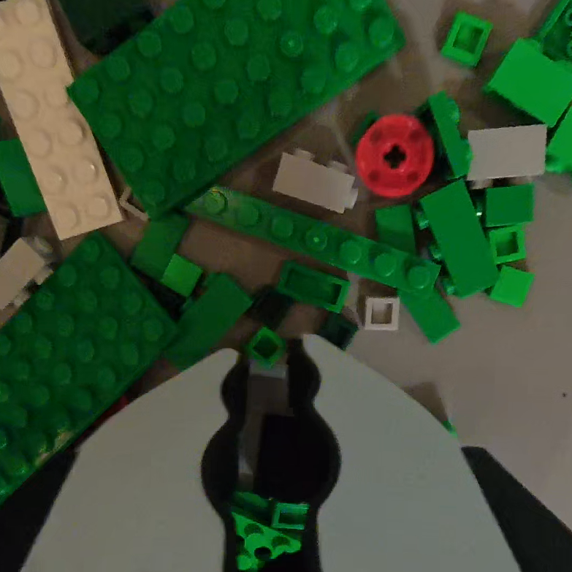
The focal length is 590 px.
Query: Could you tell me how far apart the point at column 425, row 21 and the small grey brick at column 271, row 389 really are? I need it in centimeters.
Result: ~8.7 cm
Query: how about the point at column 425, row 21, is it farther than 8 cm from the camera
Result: yes
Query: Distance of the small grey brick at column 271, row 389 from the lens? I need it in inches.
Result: ~5.8 in
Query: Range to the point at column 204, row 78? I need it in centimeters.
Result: ~13.3 cm
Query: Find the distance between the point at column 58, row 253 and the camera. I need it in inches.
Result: ~5.7 in
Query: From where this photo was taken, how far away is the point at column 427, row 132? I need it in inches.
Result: ~5.2 in
